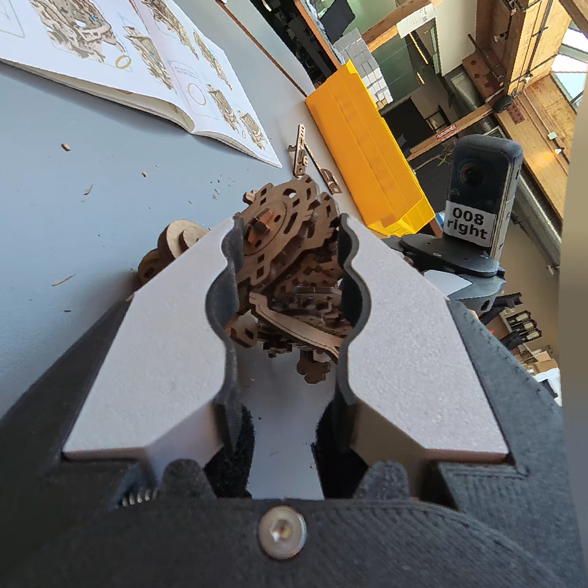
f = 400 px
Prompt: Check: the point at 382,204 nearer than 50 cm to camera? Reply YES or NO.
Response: NO

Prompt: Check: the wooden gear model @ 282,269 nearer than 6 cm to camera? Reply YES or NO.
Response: NO

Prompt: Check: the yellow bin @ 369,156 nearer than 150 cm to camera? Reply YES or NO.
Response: YES

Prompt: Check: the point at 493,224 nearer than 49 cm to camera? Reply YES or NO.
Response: YES

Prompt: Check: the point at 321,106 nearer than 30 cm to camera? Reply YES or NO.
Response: NO

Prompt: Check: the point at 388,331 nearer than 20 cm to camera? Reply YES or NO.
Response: YES

